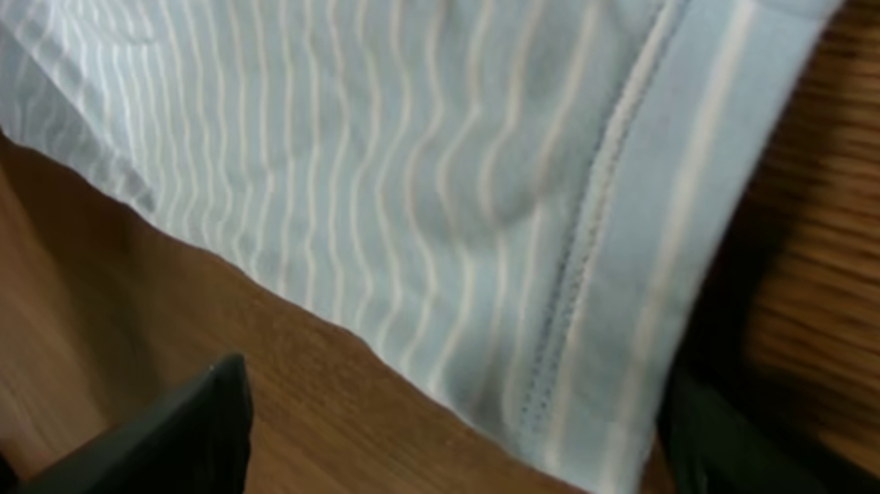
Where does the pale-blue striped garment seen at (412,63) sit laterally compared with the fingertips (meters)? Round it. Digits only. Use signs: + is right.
-0.01
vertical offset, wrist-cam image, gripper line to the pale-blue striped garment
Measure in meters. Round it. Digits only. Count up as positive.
0.04
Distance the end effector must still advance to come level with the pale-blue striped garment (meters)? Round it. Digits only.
0.05
